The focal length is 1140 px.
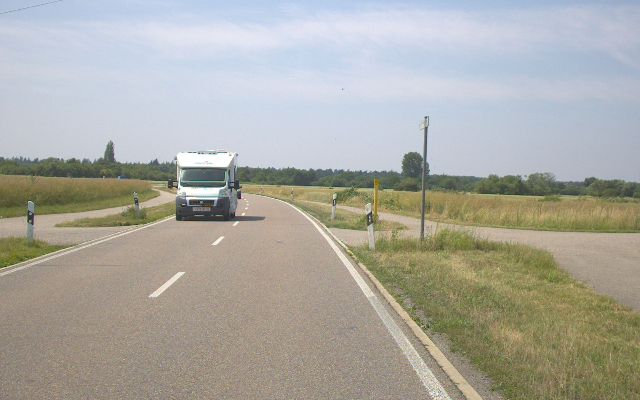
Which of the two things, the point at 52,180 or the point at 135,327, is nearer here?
the point at 135,327

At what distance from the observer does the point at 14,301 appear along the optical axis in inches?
559

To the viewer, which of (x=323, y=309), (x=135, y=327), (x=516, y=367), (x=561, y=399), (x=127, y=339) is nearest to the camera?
(x=561, y=399)

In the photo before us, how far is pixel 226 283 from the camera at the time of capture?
1676 cm

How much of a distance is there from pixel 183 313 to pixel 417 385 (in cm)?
495

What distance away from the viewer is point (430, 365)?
31.0ft

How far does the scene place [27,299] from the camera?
14.3 meters

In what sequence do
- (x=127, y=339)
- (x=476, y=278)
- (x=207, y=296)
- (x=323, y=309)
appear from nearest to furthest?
(x=127, y=339), (x=323, y=309), (x=207, y=296), (x=476, y=278)

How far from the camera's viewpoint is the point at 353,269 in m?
19.6

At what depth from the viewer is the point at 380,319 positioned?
1262cm

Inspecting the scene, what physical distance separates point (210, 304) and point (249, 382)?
5.39 m

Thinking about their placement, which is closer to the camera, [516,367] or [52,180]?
[516,367]

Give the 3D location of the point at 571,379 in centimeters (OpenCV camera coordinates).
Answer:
(197, 142, 888)

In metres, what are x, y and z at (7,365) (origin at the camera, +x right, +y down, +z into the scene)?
(-2.54, 1.38, 9.36)

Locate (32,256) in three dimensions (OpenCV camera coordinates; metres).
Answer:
(-5.37, 1.13, 21.48)

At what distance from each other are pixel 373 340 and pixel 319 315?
203 centimetres

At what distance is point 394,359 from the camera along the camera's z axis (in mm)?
9742

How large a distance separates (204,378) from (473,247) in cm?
1762

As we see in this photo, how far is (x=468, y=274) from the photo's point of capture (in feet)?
62.3

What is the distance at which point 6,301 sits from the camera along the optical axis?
14.2 m

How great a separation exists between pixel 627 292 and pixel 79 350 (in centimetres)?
983

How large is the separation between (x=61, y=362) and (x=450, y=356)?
3.44 metres

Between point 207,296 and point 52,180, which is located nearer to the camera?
point 207,296
